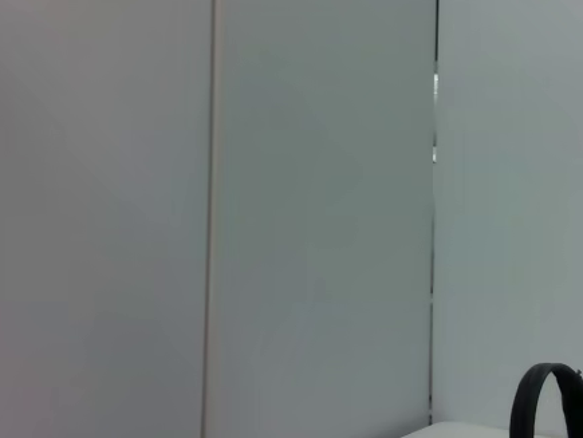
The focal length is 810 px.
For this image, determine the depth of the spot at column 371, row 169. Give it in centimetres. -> About 86.6 cm from the camera.
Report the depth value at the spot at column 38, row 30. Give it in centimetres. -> 53.4 cm from the camera.
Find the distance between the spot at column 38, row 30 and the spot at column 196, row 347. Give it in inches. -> Looks like 10.7 in.
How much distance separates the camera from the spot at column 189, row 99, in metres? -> Maybe 0.644 m.
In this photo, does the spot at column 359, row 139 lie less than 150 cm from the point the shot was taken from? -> yes
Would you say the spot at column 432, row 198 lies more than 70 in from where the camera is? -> no
